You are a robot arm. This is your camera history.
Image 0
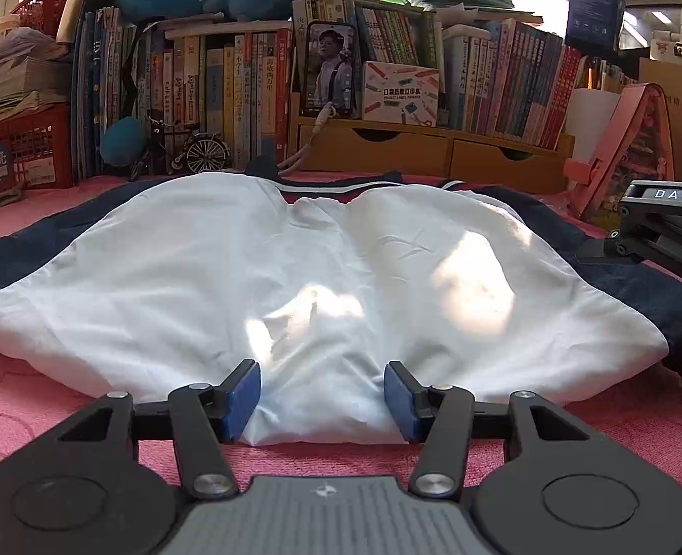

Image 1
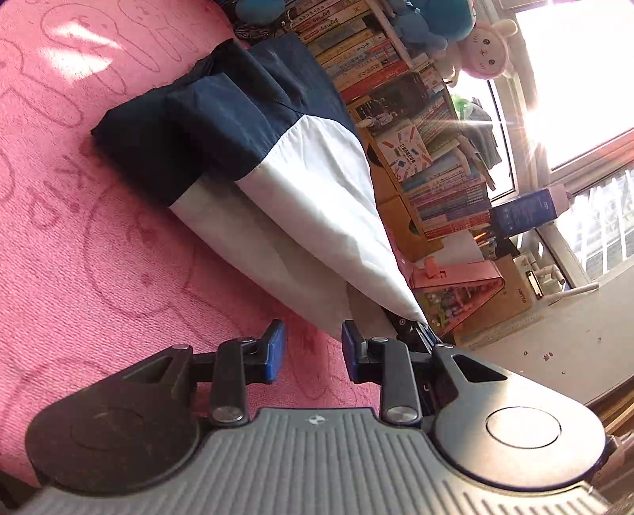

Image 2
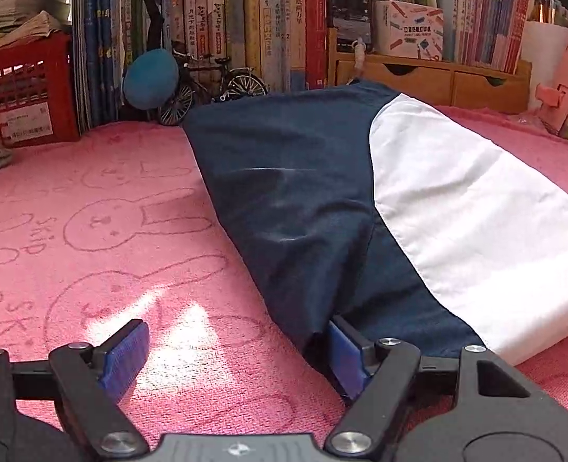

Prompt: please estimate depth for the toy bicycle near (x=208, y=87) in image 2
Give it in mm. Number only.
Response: 503

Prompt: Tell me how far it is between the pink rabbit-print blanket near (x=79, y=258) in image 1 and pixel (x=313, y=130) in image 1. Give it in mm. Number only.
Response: 182

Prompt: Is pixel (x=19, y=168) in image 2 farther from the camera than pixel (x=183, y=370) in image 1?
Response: Yes

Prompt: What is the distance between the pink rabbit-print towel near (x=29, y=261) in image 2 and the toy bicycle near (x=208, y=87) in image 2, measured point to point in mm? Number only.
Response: 370

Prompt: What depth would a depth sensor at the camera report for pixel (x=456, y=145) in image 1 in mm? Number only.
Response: 635

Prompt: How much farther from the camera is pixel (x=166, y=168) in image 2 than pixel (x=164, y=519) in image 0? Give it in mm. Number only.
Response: 297

